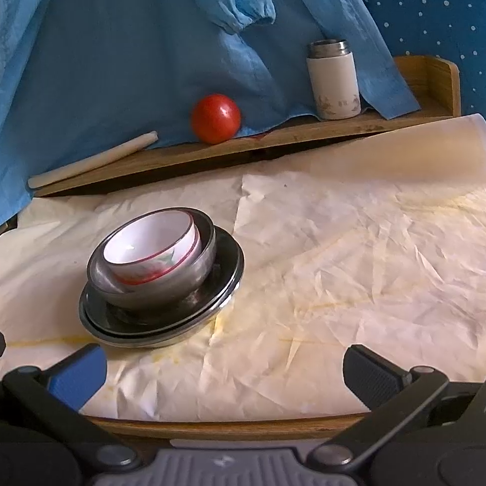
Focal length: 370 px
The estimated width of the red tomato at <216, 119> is 0.070m.
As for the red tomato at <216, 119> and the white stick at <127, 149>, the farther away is the white stick.
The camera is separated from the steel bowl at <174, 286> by 0.298m.
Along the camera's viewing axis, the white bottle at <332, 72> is 0.427m out.
